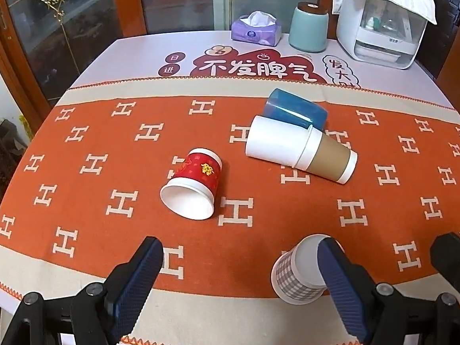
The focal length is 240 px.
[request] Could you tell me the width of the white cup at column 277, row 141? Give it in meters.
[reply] roughly 0.086 m
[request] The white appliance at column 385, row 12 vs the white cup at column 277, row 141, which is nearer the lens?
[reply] the white cup
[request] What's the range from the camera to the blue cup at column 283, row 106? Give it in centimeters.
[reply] roughly 40.1 cm
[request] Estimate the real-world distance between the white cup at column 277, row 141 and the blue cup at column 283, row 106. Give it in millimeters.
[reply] roughly 83 mm
